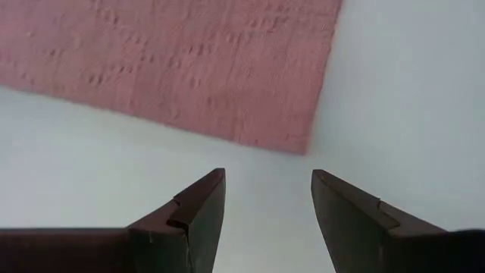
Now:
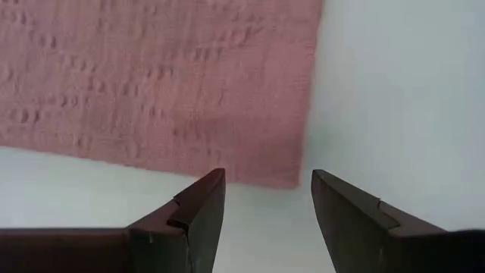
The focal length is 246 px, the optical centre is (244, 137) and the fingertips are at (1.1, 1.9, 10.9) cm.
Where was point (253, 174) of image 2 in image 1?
[270, 139]
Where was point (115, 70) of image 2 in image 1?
[163, 45]
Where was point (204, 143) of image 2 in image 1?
[232, 111]
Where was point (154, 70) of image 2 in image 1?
[195, 47]
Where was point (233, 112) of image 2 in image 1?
[258, 86]
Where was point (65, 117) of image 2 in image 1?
[122, 81]
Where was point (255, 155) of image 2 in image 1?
[272, 123]
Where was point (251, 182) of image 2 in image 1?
[267, 146]
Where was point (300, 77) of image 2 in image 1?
[316, 62]
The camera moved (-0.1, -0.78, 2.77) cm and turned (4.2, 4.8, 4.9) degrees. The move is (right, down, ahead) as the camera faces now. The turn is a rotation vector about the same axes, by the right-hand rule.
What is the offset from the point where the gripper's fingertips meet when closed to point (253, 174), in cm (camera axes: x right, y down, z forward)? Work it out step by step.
Same point in image 1: (270, 139)
Lens distortion: small
Without the rotation = (270, 139) rotated by (-4.2, -4.8, -4.9) degrees = (250, 156)
Parallax in y = 156 − 174 = -18 px
Pixels from centre = 156 − 137 = 19 px
Depth = (focal length × move down − pixels from centre × move ahead) ÷ parallax = (246 × (-0.78) − 19 × 2.77) ÷ (-18) = (-191.88 − 52.63) ÷ (-18) = -244.51 ÷ (-18) = 13.6 cm
Right of the camera = (x − centre x) × depth ÷ focal length = (253 − 244) × 13.6 ÷ 246 = 0.5 cm
Down from the camera = (y − centre y) × depth ÷ focal length = (174 − 137) × 13.6 ÷ 246 = 2.0 cm
From the fingertips = (right, down, depth) − fingertips = (0.5, 2.0, 13.6) − (1.1, 1.9, 10.9) = (-0.6, 0.1, 2.7) cm
Would the fingertips close on that exact spot? no
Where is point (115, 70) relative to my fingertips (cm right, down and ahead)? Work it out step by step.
Same point in image 1: (163, 45)
Lens distortion: small
Without the rotation = (163, 45) rotated by (-4.2, -4.8, -4.9) degrees = (135, 71)
Parallax in x = 135 − 115 = 20 px
Pixels from centre = 135 − 244 = -109 px
Depth = (focal length × move right − pixels from centre × move ahead) ÷ parallax = (246 × (-0.1) − (-109) × 2.77) ÷ 20 = (-24.6 − (-301.93)) ÷ 20 = 277.33 ÷ 20 = 13.9 cm
Right of the camera = (x − centre x) × depth ÷ focal length = (115 − 244) × 13.9 ÷ 246 = -7.3 cm
Down from the camera = (y − centre y) × depth ÷ focal length = (70 − 137) × 13.9 ÷ 246 = -3.8 cm
From the fingertips = (right, down, depth) − fingertips = (-7.3, -3.8, 13.9) − (1.1, 1.9, 10.9) = (-8.4, -5.7, 3.0) cm
Would the fingertips close on that exact spot? no
